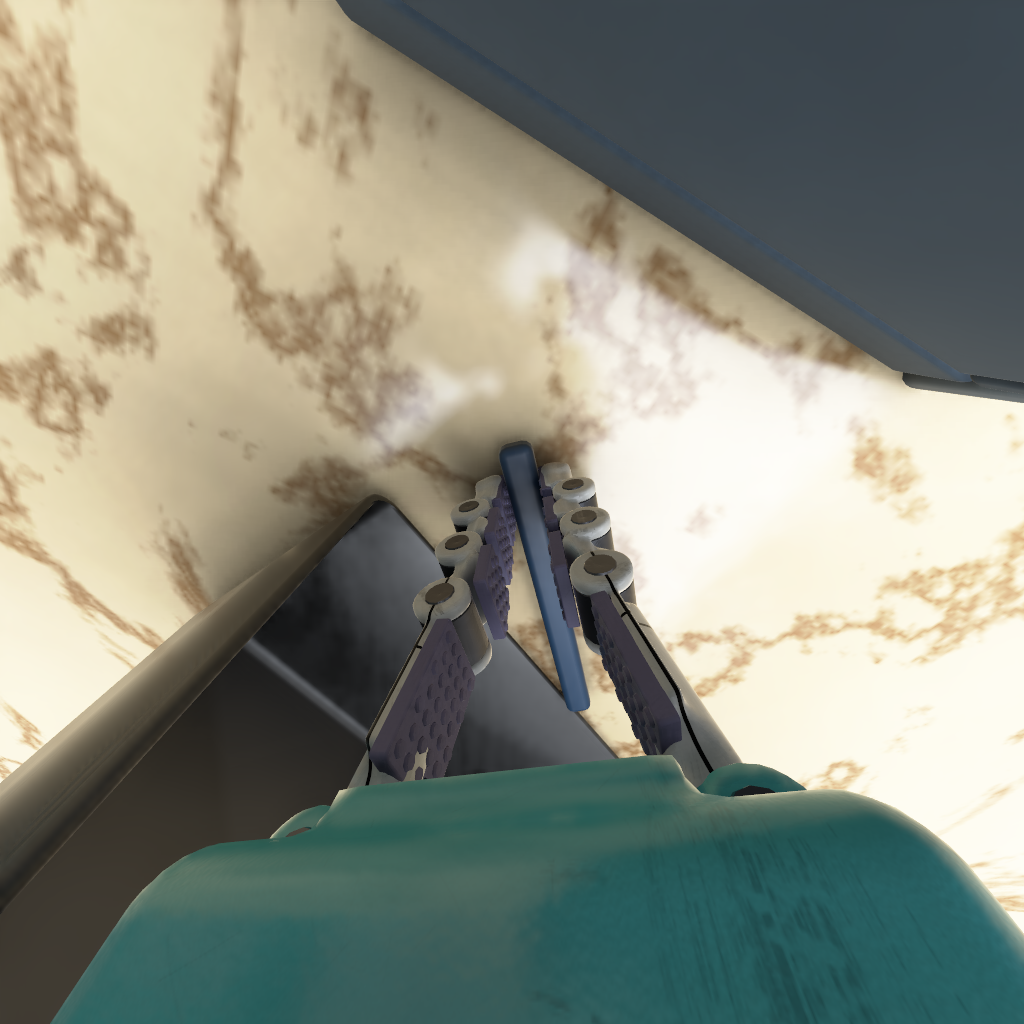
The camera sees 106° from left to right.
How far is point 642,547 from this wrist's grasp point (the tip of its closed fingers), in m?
0.062

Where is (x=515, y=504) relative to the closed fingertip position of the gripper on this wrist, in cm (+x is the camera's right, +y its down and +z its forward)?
(-0.5, -0.4, 0.7)

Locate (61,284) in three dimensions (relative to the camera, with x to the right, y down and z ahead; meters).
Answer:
(-0.170, -0.086, 0.143)

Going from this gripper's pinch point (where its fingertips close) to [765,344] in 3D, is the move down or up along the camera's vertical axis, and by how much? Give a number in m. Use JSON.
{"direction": "up", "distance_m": 0.059}

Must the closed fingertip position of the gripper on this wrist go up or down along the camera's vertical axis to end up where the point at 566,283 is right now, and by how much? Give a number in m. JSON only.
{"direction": "up", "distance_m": 0.078}

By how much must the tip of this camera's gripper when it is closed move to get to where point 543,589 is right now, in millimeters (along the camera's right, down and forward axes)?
(9, 35, 26)

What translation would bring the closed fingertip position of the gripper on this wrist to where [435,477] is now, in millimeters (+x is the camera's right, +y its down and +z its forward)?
(-40, -16, 18)

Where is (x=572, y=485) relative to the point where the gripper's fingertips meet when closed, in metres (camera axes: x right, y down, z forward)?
(0.015, -0.010, -0.017)

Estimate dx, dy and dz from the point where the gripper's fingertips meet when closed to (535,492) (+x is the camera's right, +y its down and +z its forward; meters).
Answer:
(0.004, -0.008, 0.005)

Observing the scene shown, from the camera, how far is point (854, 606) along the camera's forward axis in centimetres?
18.1

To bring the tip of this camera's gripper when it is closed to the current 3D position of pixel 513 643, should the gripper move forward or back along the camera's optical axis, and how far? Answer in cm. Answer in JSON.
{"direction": "forward", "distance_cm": 5.7}

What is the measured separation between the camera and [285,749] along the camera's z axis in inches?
8.36

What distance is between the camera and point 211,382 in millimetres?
156

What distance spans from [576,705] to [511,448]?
0.152 metres

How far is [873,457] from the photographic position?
148mm

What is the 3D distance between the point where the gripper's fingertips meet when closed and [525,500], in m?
0.008

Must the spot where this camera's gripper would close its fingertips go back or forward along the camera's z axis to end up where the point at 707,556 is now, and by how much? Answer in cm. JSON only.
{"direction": "forward", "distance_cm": 2.5}

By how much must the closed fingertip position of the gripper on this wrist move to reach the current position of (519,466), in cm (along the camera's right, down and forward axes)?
(-0.3, -1.8, -0.1)
